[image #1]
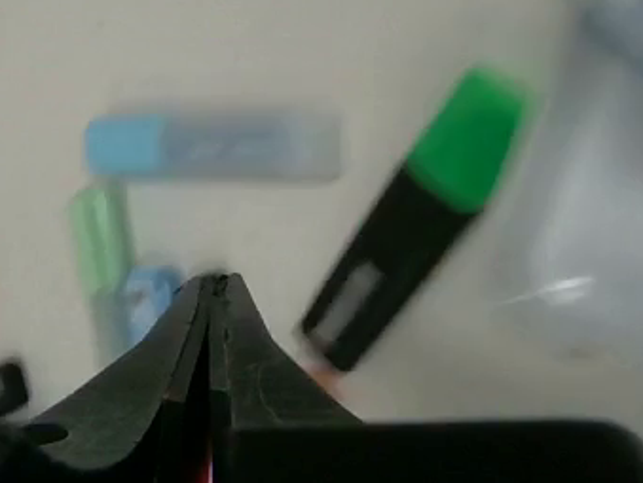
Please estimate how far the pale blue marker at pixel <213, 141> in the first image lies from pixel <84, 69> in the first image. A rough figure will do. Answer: 10 cm
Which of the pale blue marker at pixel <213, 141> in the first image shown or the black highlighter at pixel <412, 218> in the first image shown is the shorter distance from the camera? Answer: the black highlighter
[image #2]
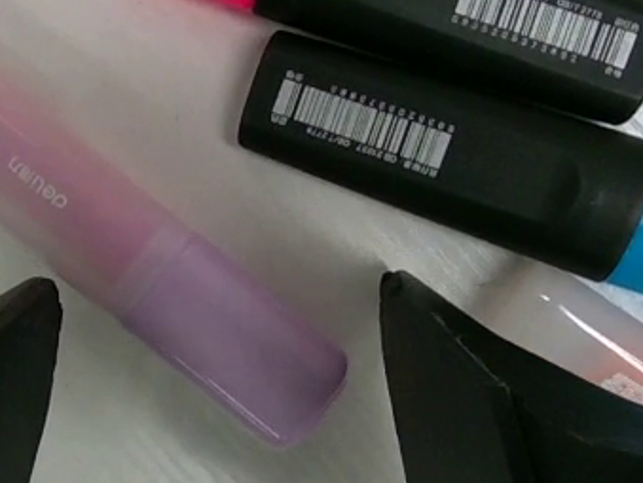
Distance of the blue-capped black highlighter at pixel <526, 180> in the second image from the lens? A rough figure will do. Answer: 13 cm
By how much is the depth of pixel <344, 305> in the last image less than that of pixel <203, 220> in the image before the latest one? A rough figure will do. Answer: 13 cm
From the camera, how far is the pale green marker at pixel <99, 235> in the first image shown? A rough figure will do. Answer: 30 cm
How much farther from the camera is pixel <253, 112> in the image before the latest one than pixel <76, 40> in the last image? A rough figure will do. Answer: 12 cm
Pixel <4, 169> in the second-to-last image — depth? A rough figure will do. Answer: 36 cm
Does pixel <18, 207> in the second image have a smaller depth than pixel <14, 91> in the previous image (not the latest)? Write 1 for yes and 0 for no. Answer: 1
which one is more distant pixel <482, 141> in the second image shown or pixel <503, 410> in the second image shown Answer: pixel <482, 141> in the second image shown
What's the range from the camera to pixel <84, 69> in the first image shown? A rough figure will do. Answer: 32 cm
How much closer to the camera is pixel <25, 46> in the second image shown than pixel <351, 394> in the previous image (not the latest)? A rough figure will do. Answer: 11 cm
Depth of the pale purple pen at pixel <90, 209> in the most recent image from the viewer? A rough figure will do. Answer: 15 cm
